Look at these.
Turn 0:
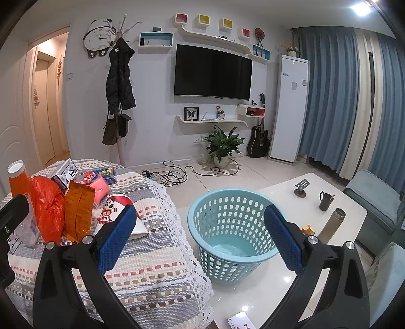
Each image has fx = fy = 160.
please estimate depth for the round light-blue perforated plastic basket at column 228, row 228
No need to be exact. 0.5 m
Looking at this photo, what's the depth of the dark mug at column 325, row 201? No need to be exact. 0.7 m
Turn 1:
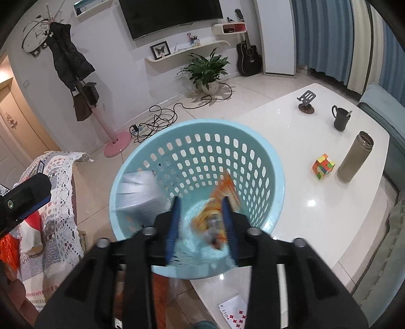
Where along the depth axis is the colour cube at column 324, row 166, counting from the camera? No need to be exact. 0.4 m
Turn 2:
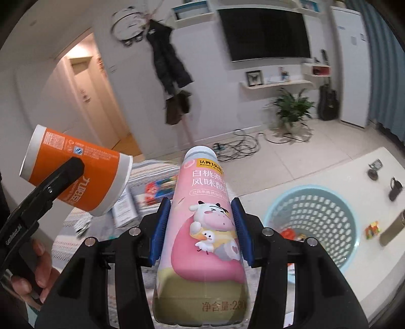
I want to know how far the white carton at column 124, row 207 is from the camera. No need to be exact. 0.3 m
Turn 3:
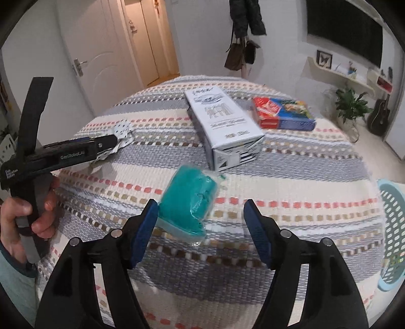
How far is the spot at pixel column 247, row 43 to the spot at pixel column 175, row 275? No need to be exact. 1.4 m
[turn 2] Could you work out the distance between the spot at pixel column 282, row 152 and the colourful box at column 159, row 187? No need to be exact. 1.4 m
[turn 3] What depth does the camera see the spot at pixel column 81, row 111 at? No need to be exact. 1.1 m
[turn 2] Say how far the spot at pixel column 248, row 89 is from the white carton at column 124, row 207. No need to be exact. 1.7 m
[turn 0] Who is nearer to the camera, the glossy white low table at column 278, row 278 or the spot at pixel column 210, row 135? the glossy white low table at column 278, row 278
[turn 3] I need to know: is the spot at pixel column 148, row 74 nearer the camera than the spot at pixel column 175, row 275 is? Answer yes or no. no
